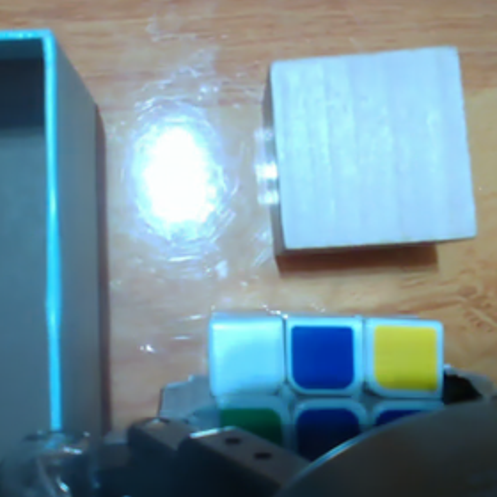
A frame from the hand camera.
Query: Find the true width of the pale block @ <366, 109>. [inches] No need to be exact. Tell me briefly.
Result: Around 2 in, I'd say.
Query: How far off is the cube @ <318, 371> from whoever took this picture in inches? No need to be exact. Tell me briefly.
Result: Somewhere near 7 in.
